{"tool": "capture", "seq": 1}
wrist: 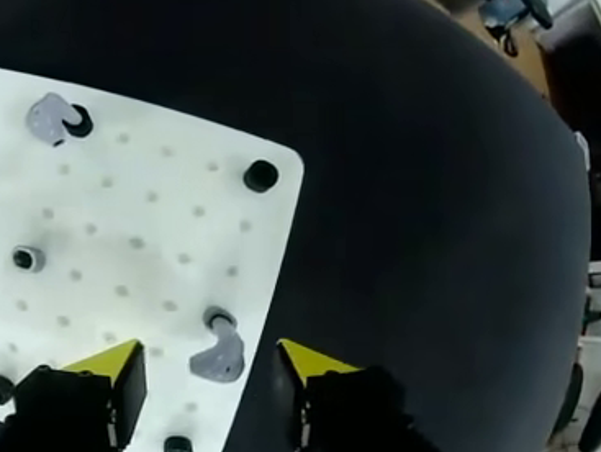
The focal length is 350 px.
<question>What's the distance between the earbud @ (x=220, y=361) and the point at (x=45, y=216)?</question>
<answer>About 0.090 meters</answer>
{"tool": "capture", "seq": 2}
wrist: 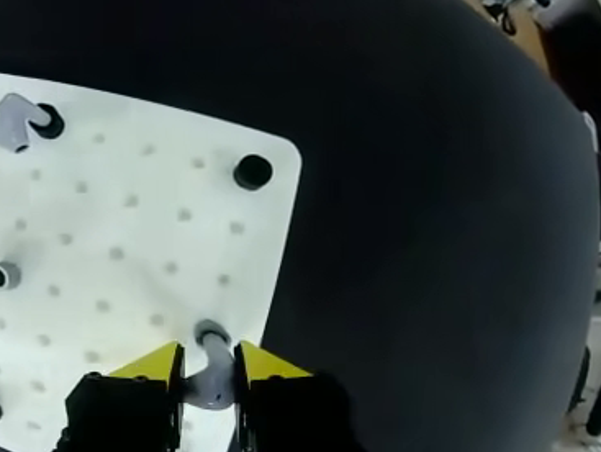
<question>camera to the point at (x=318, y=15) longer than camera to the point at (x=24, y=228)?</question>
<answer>Yes</answer>
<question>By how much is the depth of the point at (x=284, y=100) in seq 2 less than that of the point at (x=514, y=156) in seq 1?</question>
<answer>0.093 meters</answer>
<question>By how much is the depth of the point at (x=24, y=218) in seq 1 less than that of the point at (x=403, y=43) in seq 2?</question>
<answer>0.071 meters</answer>
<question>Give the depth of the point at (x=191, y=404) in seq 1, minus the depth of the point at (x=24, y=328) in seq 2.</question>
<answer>0.032 meters</answer>
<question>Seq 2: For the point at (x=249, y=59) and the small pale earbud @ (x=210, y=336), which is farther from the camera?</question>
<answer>The point at (x=249, y=59)</answer>
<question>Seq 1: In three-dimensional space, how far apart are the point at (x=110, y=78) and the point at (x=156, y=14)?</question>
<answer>About 0.047 meters</answer>
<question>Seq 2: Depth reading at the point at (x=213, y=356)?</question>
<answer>About 0.094 meters</answer>
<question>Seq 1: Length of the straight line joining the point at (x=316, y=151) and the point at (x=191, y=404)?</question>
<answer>About 0.129 meters</answer>
